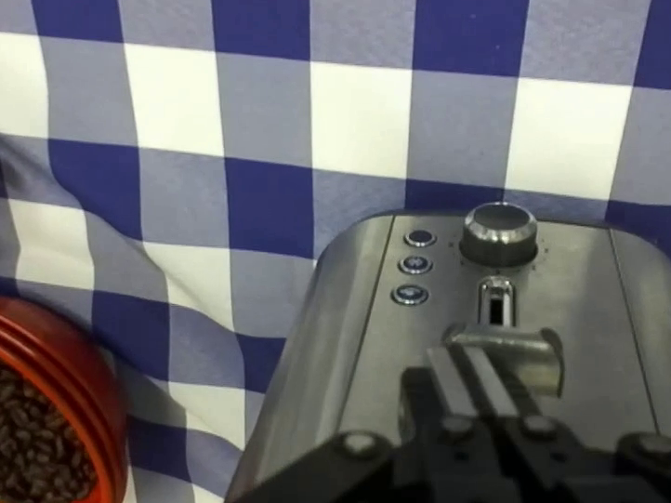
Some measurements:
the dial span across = 2.4 cm
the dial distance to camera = 22.8 cm
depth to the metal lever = 17.9 cm
